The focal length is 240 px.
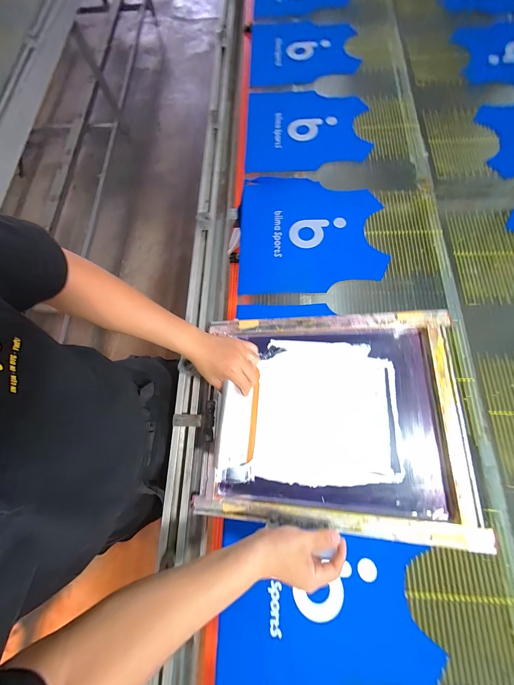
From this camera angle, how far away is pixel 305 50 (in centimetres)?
92.5

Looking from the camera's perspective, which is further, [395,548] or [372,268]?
[372,268]

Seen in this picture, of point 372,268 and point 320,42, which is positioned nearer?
point 372,268

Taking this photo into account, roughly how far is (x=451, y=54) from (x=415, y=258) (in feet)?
2.577

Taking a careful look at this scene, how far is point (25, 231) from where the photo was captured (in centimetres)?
27.6

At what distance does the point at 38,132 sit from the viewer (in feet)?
5.760

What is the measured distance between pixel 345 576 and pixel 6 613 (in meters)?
0.488

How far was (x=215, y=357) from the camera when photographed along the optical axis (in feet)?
1.349

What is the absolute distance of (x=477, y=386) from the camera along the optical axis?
21.44 inches

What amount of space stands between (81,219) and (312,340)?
2.075 meters

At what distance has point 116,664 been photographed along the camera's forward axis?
248 millimetres

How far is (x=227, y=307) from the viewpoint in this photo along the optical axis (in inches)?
37.32

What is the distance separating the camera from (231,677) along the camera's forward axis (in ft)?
1.374

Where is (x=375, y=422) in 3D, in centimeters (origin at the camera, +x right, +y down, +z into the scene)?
(23.5, 15.8, 48.1)

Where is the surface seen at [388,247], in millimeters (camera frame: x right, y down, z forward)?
(352, -256, 652)

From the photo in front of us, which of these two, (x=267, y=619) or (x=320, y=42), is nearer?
(x=267, y=619)

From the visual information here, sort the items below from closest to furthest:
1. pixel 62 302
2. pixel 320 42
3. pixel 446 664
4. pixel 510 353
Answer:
pixel 62 302, pixel 446 664, pixel 510 353, pixel 320 42

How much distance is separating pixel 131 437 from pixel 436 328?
1.893 feet

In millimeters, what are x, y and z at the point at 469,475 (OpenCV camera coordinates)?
(356, 221, 406)

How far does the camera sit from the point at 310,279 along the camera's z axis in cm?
63.6

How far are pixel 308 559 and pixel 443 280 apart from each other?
67.3cm

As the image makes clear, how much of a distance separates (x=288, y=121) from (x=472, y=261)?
0.729 meters

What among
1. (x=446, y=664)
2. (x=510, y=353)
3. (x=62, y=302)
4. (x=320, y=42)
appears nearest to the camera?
(x=62, y=302)
